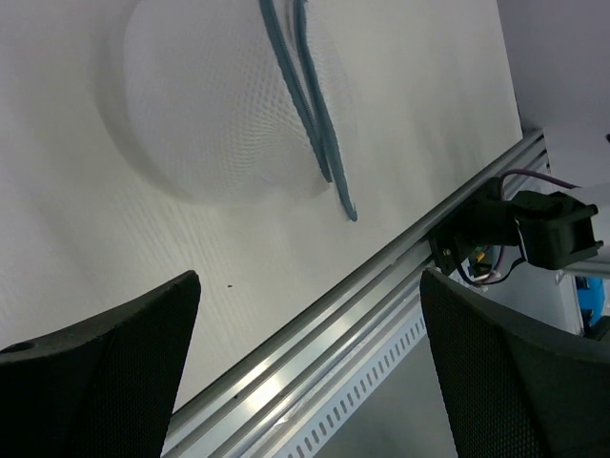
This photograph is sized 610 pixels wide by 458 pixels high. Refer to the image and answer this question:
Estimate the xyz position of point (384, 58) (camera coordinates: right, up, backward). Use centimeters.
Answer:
(8.7, 20.1, -43.5)

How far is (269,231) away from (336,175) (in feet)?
0.447

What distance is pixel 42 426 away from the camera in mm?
64

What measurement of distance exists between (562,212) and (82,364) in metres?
0.478

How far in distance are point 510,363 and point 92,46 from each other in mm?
305

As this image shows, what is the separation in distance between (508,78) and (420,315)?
43.5 cm

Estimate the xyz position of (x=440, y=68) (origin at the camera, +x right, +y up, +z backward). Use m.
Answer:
(0.177, 0.221, -0.504)

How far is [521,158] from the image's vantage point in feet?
2.133

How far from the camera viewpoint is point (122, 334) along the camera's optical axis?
89mm

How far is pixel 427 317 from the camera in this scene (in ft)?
0.456

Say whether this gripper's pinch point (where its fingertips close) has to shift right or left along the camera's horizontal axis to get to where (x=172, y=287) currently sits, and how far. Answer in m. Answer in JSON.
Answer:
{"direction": "left", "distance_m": 0.044}

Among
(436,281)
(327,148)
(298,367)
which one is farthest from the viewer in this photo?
(298,367)

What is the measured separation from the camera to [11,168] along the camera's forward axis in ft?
0.761

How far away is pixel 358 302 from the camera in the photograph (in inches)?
16.50

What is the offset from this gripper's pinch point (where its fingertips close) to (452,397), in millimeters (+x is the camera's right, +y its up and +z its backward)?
(46, -33, 35)

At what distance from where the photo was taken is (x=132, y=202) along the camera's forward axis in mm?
275

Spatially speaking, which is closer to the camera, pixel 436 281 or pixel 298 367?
pixel 436 281

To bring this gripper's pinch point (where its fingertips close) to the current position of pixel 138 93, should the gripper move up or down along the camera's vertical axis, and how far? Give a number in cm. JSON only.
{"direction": "up", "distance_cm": 11.7}

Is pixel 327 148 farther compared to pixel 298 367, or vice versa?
pixel 298 367

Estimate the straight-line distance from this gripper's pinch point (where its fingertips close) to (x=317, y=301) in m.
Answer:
0.243

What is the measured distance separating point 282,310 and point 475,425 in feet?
0.888

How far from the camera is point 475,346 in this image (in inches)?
3.84

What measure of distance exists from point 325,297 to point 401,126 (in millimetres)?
228

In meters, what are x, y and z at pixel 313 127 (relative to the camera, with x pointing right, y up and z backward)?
(0.002, 0.059, -0.212)

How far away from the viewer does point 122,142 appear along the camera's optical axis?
27.0 cm

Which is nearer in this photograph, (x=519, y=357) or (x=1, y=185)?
(x=519, y=357)

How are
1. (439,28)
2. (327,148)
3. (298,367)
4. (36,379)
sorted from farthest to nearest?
(439,28) > (298,367) > (327,148) > (36,379)
